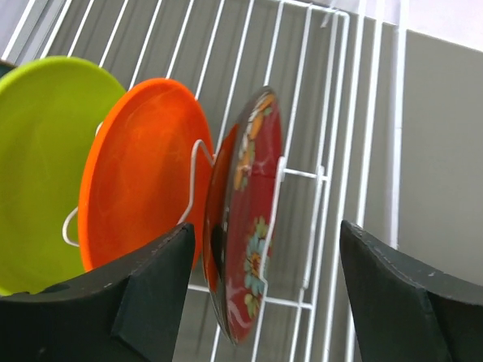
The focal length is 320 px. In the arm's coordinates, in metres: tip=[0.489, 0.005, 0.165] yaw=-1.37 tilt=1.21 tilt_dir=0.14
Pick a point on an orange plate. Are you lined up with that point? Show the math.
Orange plate: at (134, 192)
Where the gripper would land if it went straight down: (242, 261)
Error right in the picture ~ -0.070 m
Error up in the picture ~ 0.026 m
Picture right, in the arm's axes = (cos(yaw), sin(yaw)) = (cos(-1.37), sin(-1.37)) = (0.199, -0.980)
Picture up, in the arm's axes = (-sin(yaw), cos(yaw)) = (0.980, 0.199)
Move = error right * picture right + error up * picture up = -0.070 * (0.199, -0.980) + 0.026 * (0.980, 0.199) = (0.012, 0.074) m
Target = tip + move = (0.489, 0.005) + (0.012, 0.074) = (0.501, 0.079) m
Length of the move = sqrt(0.012**2 + 0.074**2) = 0.075 m
Lined up (within 0.02 m)? 0.075 >= 0.02, so no
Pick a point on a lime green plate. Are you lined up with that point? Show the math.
Lime green plate: at (57, 99)
Where the gripper would land if it went straight down: (242, 261)
Error right in the picture ~ -0.119 m
Error up in the picture ~ 0.077 m
Picture right, in the arm's axes = (cos(yaw), sin(yaw)) = (cos(-1.37), sin(-1.37)) = (0.199, -0.980)
Picture up, in the arm's axes = (-sin(yaw), cos(yaw)) = (0.980, 0.199)
Move = error right * picture right + error up * picture up = -0.119 * (0.199, -0.980) + 0.077 * (0.980, 0.199) = (0.052, 0.132) m
Target = tip + move = (0.489, 0.005) + (0.052, 0.132) = (0.541, 0.137) m
Length of the move = sqrt(0.052**2 + 0.132**2) = 0.142 m
Lined up (within 0.02 m)? 0.142 >= 0.02, so no
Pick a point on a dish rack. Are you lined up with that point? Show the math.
Dish rack: at (224, 44)
Where the gripper would land if it went straight down: (242, 261)
Error right in the picture ~ -0.027 m
Error up in the picture ~ 0.221 m
Picture right, in the arm's axes = (cos(yaw), sin(yaw)) = (cos(-1.37), sin(-1.37)) = (0.199, -0.980)
Picture up, in the arm's axes = (-sin(yaw), cos(yaw)) = (0.980, 0.199)
Move = error right * picture right + error up * picture up = -0.027 * (0.199, -0.980) + 0.221 * (0.980, 0.199) = (0.211, 0.070) m
Target = tip + move = (0.489, 0.005) + (0.211, 0.070) = (0.700, 0.075) m
Length of the move = sqrt(0.211**2 + 0.070**2) = 0.222 m
Lined up (within 0.02 m)? 0.222 >= 0.02, so no
